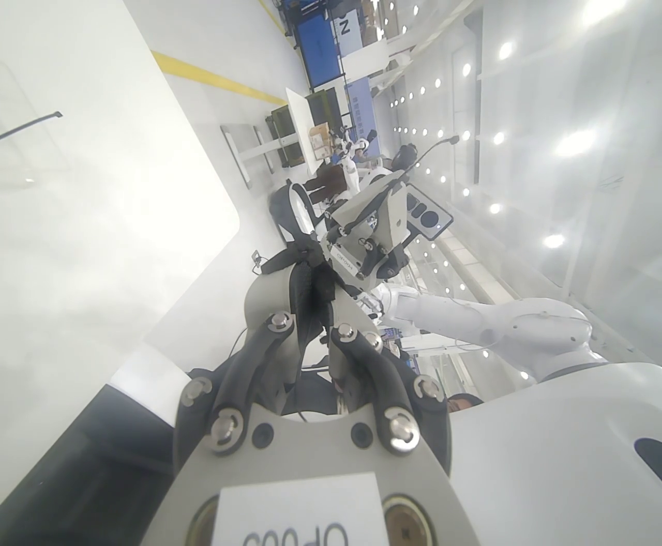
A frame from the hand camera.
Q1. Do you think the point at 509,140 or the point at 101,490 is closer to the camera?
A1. The point at 101,490.

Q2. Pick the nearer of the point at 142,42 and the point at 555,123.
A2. The point at 142,42.

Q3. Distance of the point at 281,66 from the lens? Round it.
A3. 141 in.

